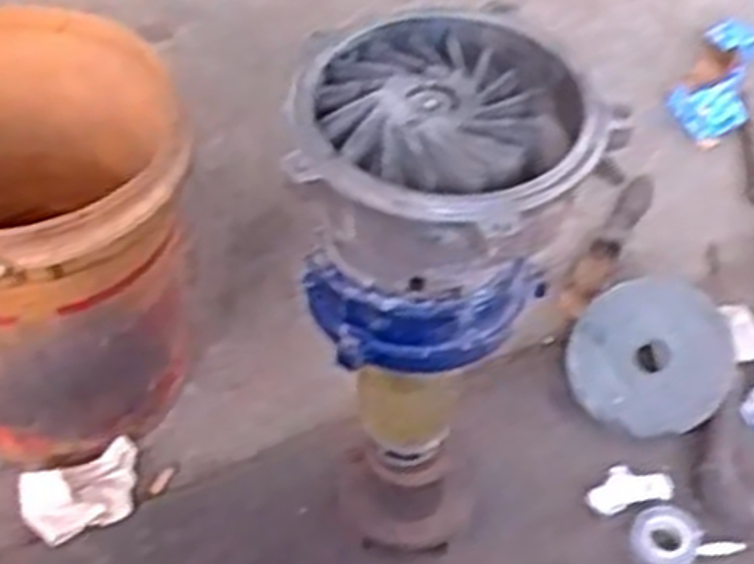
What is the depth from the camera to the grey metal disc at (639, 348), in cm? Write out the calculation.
Edges: (564, 359), (736, 360)
Physical size across the view ~ 17.1 cm
Size in pixels = sqrt((736 - 564)**2 + (360 - 359)**2) = 172 px
Focal length ~ 1200 px
Depth = focal length * physical size / size in pixels = 1200 * 17.1 / 172 = 119.3 cm
